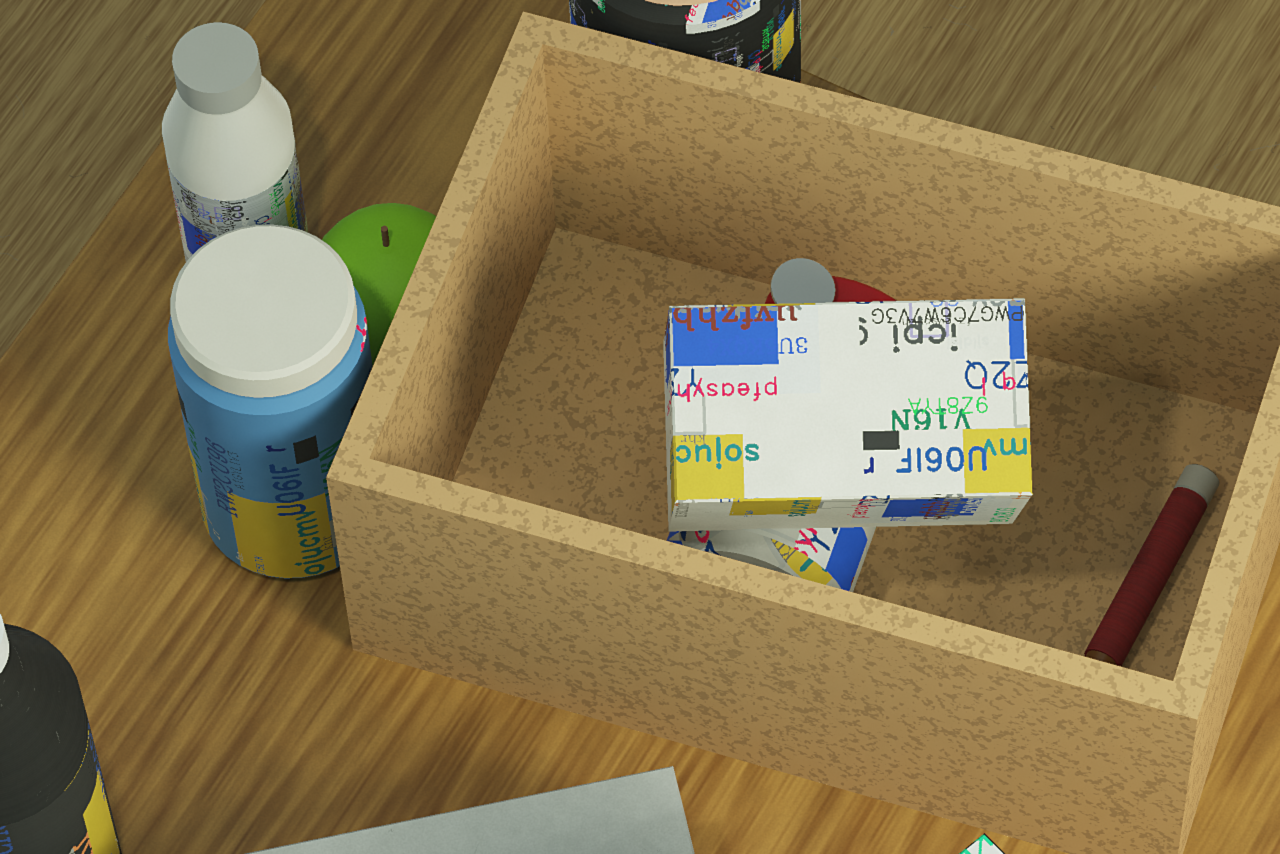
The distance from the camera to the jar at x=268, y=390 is 1.71 m.
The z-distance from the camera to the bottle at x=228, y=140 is 1.78 m.
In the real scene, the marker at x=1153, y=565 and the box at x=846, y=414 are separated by 0.17 m, point to point.
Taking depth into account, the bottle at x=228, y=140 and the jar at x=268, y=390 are 0.12 m apart.
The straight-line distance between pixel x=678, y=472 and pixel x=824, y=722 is 0.11 m.
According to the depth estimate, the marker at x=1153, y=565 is 1.79 m from the camera.
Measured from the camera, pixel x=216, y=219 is 1.81 m away.
